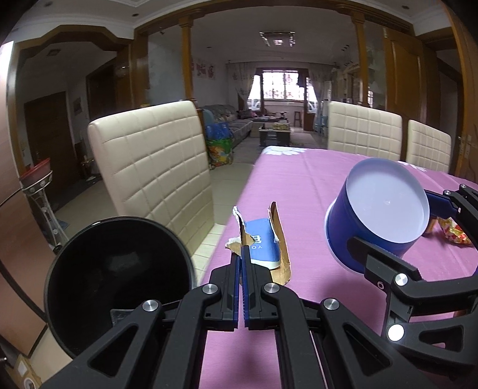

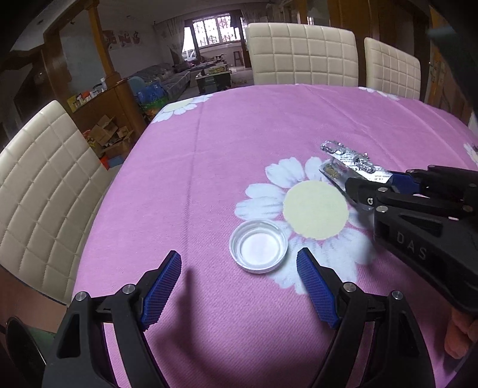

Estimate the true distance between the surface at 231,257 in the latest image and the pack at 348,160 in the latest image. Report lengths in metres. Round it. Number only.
0.13
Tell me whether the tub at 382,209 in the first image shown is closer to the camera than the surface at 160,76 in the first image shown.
yes
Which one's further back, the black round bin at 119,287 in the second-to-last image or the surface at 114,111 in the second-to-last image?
surface at 114,111 in the second-to-last image
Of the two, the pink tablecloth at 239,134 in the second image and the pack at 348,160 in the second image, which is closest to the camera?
pack
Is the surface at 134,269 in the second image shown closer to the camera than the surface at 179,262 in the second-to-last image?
yes
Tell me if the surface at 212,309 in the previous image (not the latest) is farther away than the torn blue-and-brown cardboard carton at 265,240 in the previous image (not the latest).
no
